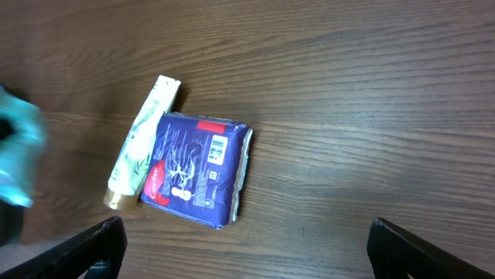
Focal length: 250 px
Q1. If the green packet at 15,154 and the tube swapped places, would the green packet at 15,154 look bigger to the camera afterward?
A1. no

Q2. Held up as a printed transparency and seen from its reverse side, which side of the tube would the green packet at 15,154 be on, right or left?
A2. right

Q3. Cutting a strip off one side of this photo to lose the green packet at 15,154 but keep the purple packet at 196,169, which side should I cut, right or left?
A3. left

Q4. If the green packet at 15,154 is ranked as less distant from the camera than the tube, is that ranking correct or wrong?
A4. correct

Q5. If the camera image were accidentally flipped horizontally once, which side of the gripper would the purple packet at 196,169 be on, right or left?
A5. right

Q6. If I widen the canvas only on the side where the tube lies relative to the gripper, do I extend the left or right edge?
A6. left

